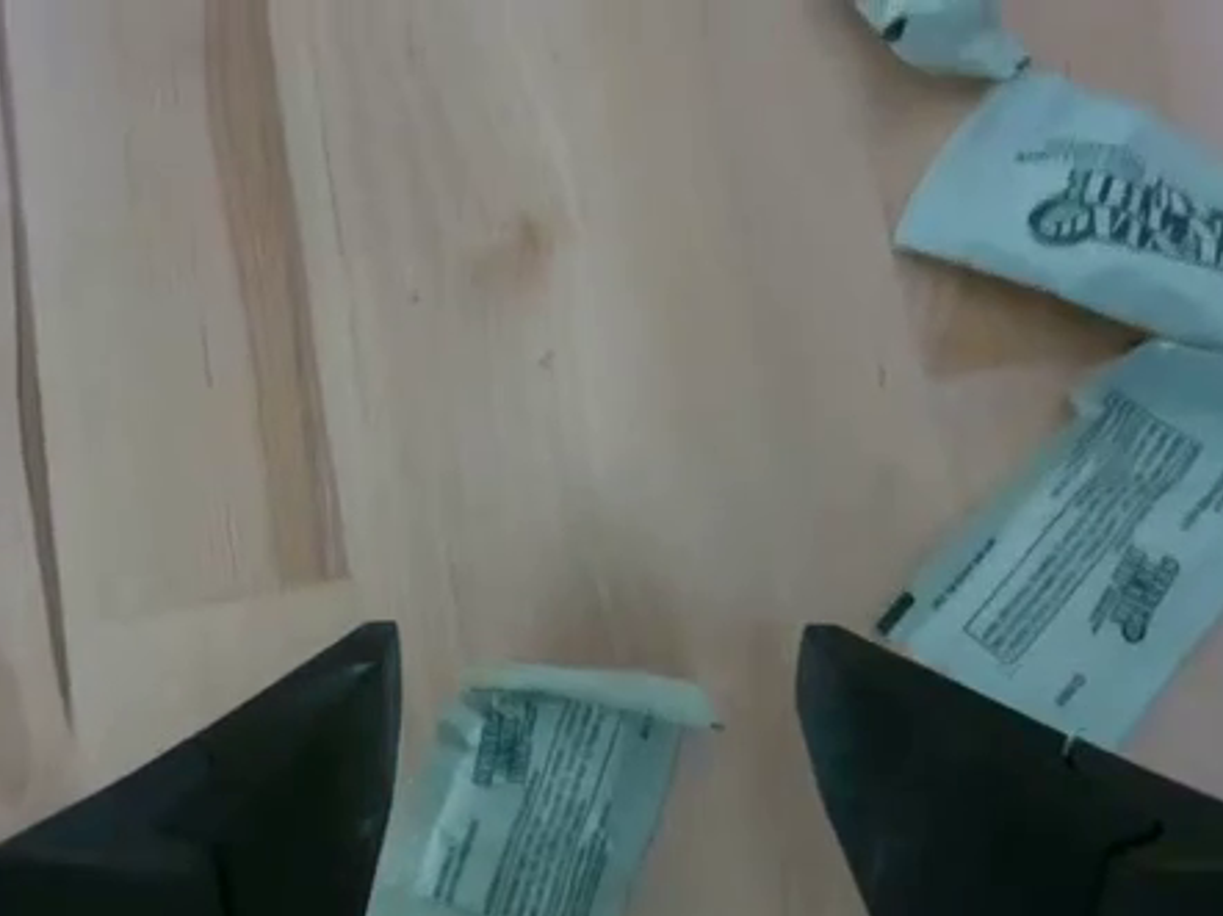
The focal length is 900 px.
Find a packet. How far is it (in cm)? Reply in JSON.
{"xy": [1058, 610], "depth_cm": 12.0}
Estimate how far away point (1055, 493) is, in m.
0.123
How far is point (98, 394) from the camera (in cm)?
13.6
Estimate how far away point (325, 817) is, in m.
0.077
